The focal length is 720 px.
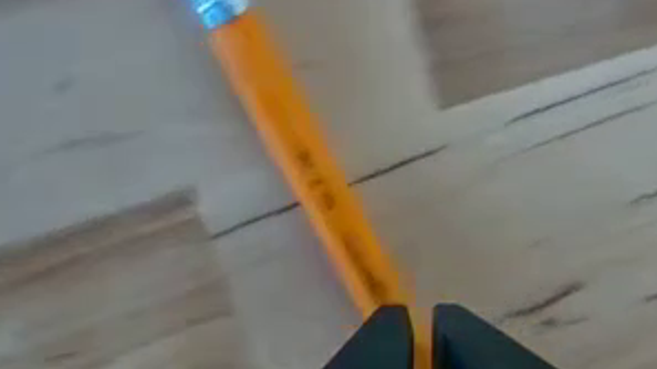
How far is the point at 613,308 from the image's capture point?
12.8 centimetres

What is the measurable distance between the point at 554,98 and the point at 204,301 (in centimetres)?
6.7

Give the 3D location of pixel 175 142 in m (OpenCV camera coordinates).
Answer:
(-0.023, -0.006, 0.112)

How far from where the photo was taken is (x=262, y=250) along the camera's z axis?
118 mm

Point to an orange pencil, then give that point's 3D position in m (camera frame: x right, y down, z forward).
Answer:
[275,111], at (-0.008, -0.011, 0.108)

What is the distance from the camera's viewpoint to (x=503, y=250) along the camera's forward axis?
123 millimetres

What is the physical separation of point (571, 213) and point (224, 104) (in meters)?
0.06

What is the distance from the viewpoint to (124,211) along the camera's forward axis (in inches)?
4.47

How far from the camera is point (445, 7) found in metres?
0.11

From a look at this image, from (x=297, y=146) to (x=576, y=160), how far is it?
1.91 inches

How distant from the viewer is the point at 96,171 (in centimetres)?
11.2

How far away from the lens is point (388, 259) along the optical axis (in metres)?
0.12

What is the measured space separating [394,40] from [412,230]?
31mm

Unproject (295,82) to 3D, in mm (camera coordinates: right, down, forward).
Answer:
(-5, -16, 112)

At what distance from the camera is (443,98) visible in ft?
0.38
